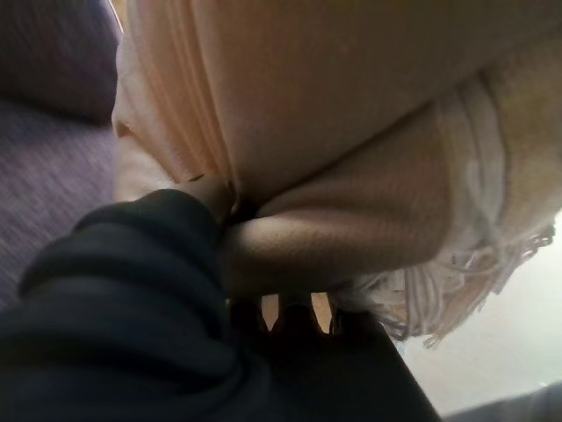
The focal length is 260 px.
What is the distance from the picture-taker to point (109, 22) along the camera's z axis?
34.6 cm

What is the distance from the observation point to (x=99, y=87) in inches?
15.68

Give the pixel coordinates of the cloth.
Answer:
(351, 221)
